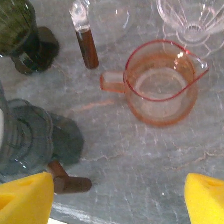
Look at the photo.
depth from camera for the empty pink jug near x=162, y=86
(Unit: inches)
~11.8 in.
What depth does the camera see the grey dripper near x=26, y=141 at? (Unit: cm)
~22.2 cm.
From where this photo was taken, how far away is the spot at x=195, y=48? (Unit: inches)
~11.4 in.
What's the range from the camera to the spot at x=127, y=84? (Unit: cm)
~22.4 cm.
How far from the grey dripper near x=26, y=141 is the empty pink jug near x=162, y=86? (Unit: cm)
~20.2 cm.
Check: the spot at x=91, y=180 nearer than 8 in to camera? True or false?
False.
